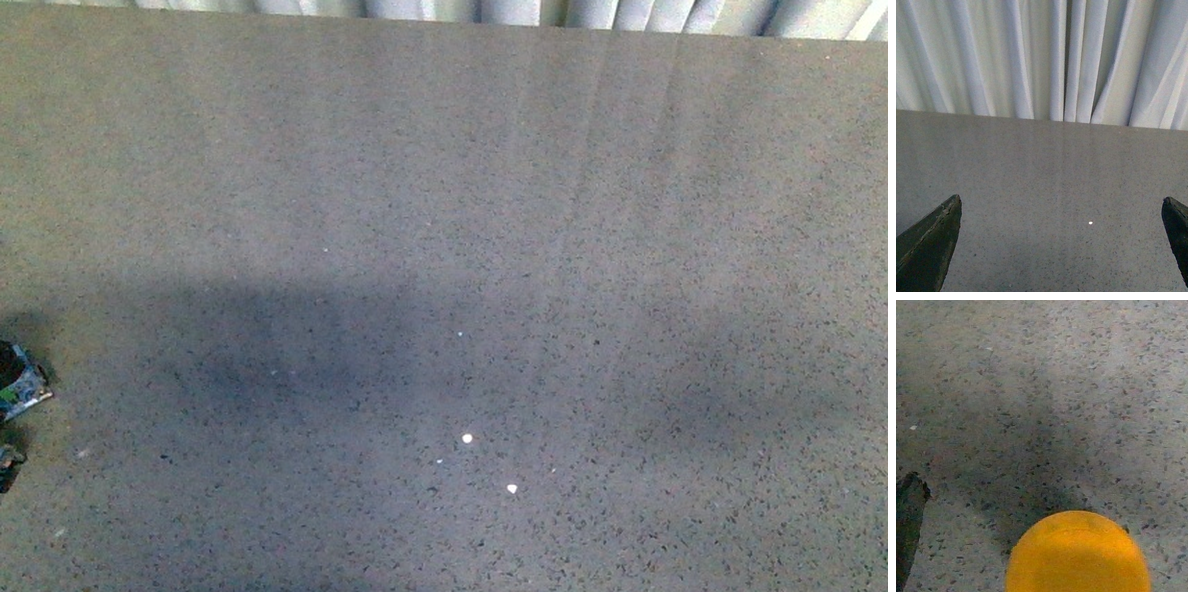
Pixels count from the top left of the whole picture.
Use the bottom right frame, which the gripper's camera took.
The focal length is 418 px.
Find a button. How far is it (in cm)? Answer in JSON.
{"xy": [1078, 579], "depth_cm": 10.4}
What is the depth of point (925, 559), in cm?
18.3
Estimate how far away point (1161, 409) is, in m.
0.207
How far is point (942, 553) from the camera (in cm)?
18.4
